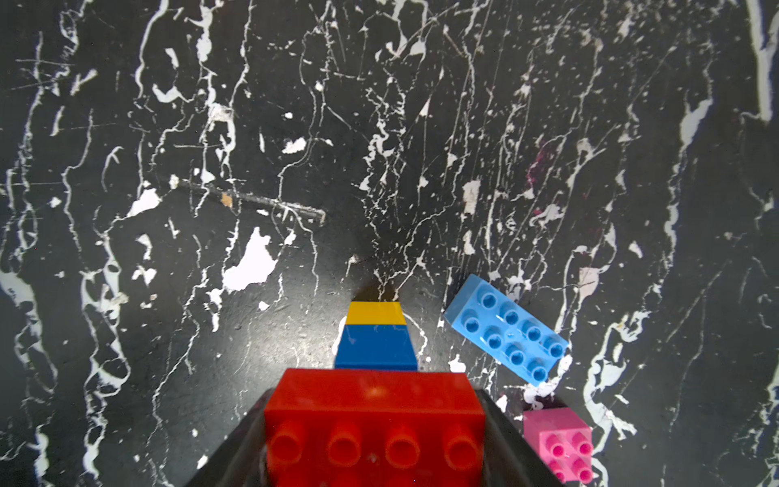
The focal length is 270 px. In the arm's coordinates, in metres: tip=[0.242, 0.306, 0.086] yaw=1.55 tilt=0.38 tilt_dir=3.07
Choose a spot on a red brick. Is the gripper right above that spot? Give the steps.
Red brick: pixel (370, 392)
Spot straight below the gripper: (380, 401)
Offset right in the image: about -0.003 m
Offset up in the image: about 0.009 m
Image right, in the arm's axes = (cos(yaw), sin(yaw)) = (cos(1.55), sin(1.55)) = (0.021, 1.000)
Image up, in the arm's axes = (-sin(yaw), cos(yaw)) = (-1.000, 0.021)
Move = offset right * image right + offset up * image up = -0.003 * (0.021, 1.000) + 0.009 * (-1.000, 0.021) = (-0.009, -0.003) m
Goal = tip + move = (0.242, 0.306) + (-0.009, -0.003) = (0.233, 0.303) m
Length of the move = sqrt((-0.009)^2 + (-0.003)^2) = 0.009 m
Lined up (within 0.02 m)? 0.009 < 0.02, so yes
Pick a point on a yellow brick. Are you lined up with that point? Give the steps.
Yellow brick: pixel (376, 311)
Spot straight below the gripper: (380, 401)
Offset right in the image: about -0.001 m
Offset up in the image: about 0.011 m
Image right, in the arm's axes = (cos(yaw), sin(yaw)) = (cos(1.55), sin(1.55)) = (0.021, 1.000)
Image up, in the arm's axes = (-sin(yaw), cos(yaw)) = (-1.000, 0.021)
Move = offset right * image right + offset up * image up = -0.001 * (0.021, 1.000) + 0.011 * (-1.000, 0.021) = (-0.011, -0.001) m
Goal = tip + move = (0.242, 0.306) + (-0.011, -0.001) = (0.231, 0.305) m
Length of the move = sqrt((-0.011)^2 + (-0.001)^2) = 0.011 m
Lined up (within 0.02 m)? 0.011 < 0.02, so yes
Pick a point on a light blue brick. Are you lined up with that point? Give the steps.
Light blue brick: pixel (506, 329)
Spot straight below the gripper: (380, 401)
Offset right in the image: about 0.075 m
Offset up in the image: about 0.002 m
Image right, in the arm's axes = (cos(yaw), sin(yaw)) = (cos(1.55), sin(1.55)) = (0.021, 1.000)
Image up, in the arm's axes = (-sin(yaw), cos(yaw)) = (-1.000, 0.021)
Move = offset right * image right + offset up * image up = 0.075 * (0.021, 1.000) + 0.002 * (-1.000, 0.021) = (0.000, 0.075) m
Goal = tip + move = (0.242, 0.306) + (0.000, 0.075) = (0.242, 0.381) m
Length of the move = sqrt(0.000^2 + 0.075^2) = 0.075 m
Lined up (within 0.02 m)? 0.075 >= 0.02, so no
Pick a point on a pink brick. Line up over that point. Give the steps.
Pink brick: pixel (558, 443)
Spot straight below the gripper: (380, 401)
Offset right in the image: about 0.108 m
Offset up in the image: about -0.063 m
Image right, in the arm's axes = (cos(yaw), sin(yaw)) = (cos(1.55), sin(1.55)) = (0.021, 1.000)
Image up, in the arm's axes = (-sin(yaw), cos(yaw)) = (-1.000, 0.021)
Move = offset right * image right + offset up * image up = 0.108 * (0.021, 1.000) + (-0.063) * (-1.000, 0.021) = (0.065, 0.107) m
Goal = tip + move = (0.242, 0.306) + (0.065, 0.107) = (0.307, 0.413) m
Length of the move = sqrt(0.065^2 + 0.107^2) = 0.125 m
Lined up before moving (within 0.02 m)? 0.125 >= 0.02, so no
